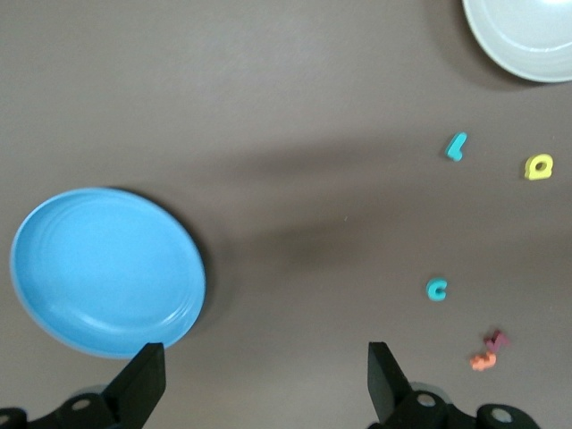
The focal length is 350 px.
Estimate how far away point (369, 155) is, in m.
0.355
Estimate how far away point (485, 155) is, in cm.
35.9
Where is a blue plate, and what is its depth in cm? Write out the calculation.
Pixel: (108, 272)
Edge pixels: (12, 272), (204, 272)
Apparent span = 204 - 12 = 192 px
Actual span ≈ 19.7 cm
Depth = focal length * actual span / apparent span = 350 * 19.7 / 192 = 35.9 cm
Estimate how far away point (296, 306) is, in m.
0.408
